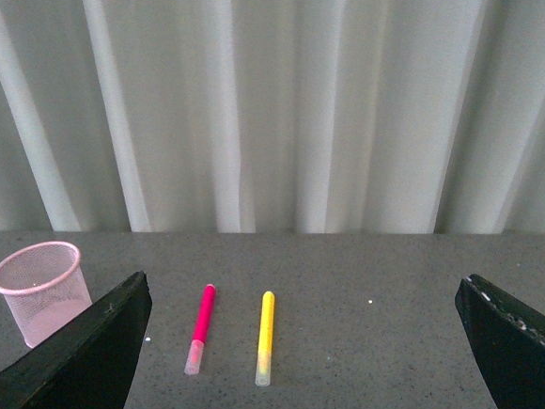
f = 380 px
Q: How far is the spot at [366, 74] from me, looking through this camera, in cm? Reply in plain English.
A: Estimated at 55.5 cm.
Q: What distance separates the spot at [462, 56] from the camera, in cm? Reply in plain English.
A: Approximately 49.8 cm.
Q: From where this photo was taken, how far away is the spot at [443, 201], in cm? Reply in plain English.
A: I'd estimate 65.7 cm.
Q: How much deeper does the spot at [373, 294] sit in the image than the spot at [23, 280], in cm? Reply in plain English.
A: Roughly 9.2 cm.
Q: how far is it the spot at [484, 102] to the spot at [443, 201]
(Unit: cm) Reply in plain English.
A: Just about 17.8 cm.
